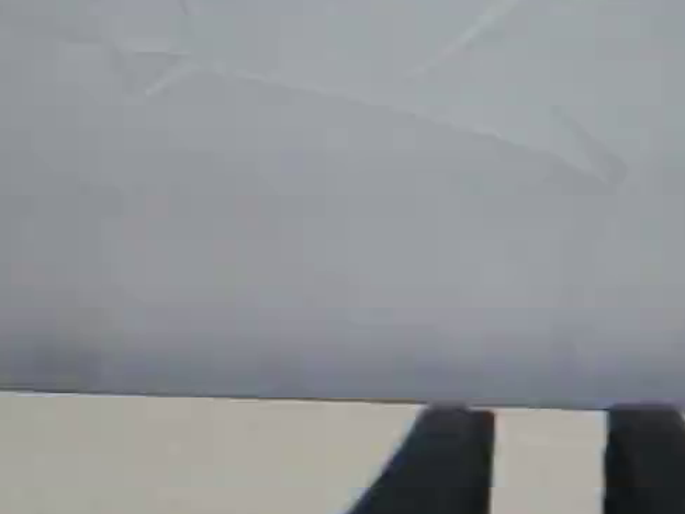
Would you say the surface at (643, 502) lies more than 20 cm from where the camera is? True or false?
=> false
Would you say the grey-white backdrop at (331, 99) lies more than 34 cm from where the camera is? True or false?
=> true
Would you say the surface at (244, 180) lies more than 40 cm from where the camera is? True or false?
=> true
Would you say the surface at (141, 357) lies more than 49 cm from where the camera is? True or false?
=> true
Would you say the surface at (312, 212) lies more than 33 cm from where the camera is? True or false?
=> true
